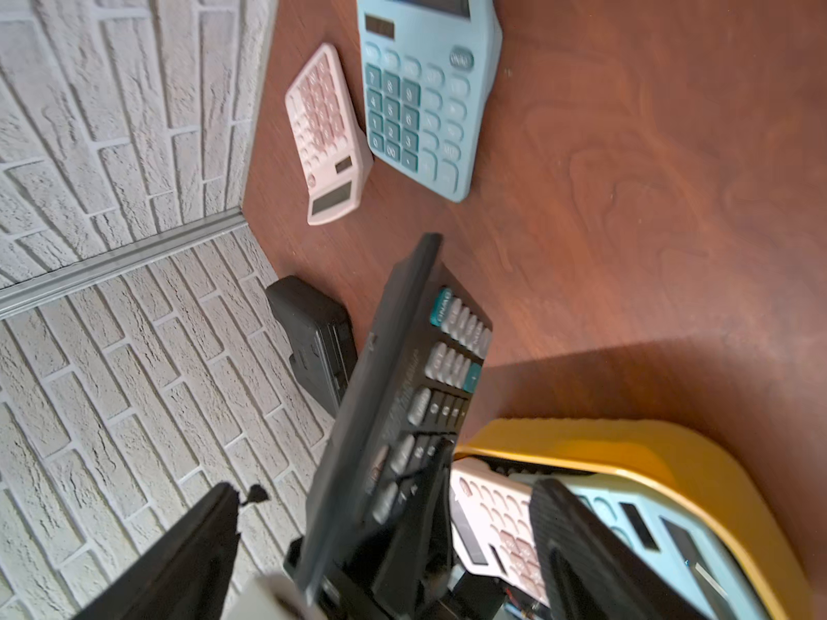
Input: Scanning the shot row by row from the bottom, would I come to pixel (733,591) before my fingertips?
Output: Yes.
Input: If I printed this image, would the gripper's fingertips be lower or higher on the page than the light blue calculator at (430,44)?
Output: Lower.
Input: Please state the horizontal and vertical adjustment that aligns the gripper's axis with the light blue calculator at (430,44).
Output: Right: 26 mm; up: 128 mm.
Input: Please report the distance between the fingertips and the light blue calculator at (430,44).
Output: 247 mm.
